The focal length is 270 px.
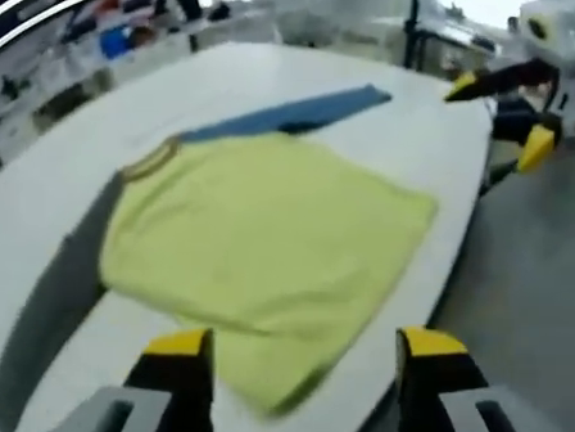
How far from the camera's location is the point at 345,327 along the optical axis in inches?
8.50

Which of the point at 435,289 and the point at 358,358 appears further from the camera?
the point at 435,289

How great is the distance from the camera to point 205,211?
32.3 centimetres

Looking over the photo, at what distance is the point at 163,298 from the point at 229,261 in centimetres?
7.8

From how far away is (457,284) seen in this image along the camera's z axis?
0.253 metres

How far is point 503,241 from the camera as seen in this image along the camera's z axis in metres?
0.253

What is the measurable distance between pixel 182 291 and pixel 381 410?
213mm

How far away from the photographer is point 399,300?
9.08 inches

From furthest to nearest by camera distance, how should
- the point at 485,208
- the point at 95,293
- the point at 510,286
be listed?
the point at 485,208 → the point at 95,293 → the point at 510,286

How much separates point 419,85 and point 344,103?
274 mm

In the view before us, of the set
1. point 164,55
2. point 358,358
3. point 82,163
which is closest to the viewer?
point 358,358

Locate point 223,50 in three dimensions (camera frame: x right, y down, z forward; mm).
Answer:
(-276, -694, 981)

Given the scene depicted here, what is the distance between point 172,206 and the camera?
335 mm

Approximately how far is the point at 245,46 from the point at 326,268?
3.589 ft

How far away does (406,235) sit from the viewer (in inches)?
10.92

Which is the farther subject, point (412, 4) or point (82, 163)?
point (412, 4)

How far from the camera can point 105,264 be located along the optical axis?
271 millimetres

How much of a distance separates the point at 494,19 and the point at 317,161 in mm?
4092

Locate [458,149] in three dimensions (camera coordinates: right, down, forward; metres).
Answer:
(0.292, -0.114, 0.391)

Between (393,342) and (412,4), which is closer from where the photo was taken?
(393,342)

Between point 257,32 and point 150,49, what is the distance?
3.339 feet

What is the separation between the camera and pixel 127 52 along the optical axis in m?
1.723

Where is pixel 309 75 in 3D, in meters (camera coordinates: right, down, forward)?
(0.056, -0.375, 0.660)
